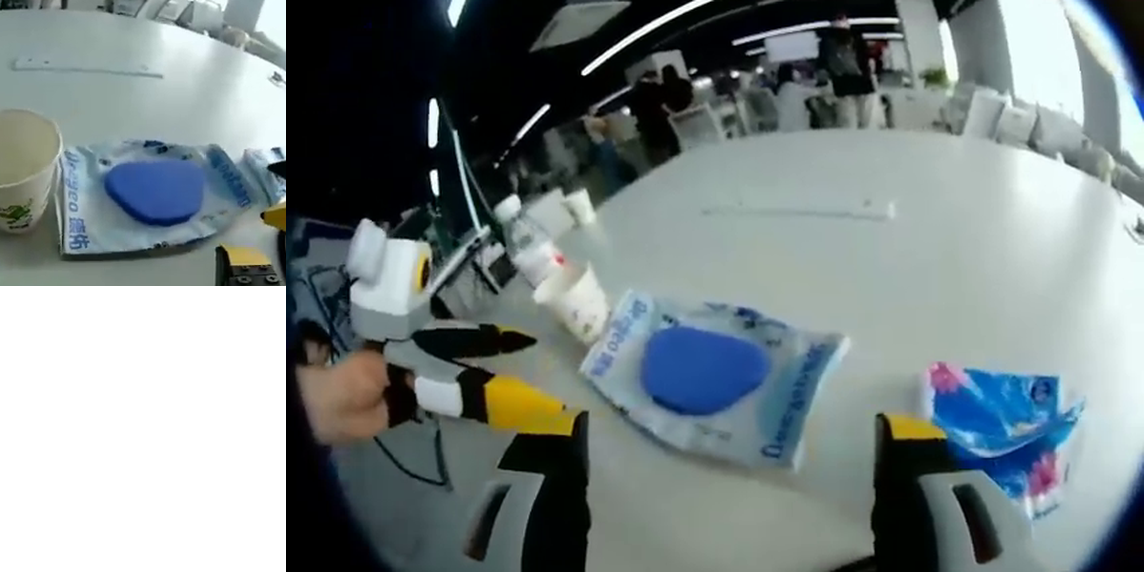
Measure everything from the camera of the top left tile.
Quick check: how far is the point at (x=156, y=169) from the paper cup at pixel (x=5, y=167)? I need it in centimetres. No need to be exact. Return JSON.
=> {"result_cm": 15}
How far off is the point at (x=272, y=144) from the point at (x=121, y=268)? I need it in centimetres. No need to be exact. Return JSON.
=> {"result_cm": 39}
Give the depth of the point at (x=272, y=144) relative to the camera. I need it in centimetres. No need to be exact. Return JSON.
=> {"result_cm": 41}
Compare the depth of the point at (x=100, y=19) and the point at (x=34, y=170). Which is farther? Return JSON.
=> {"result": "point at (x=100, y=19)"}
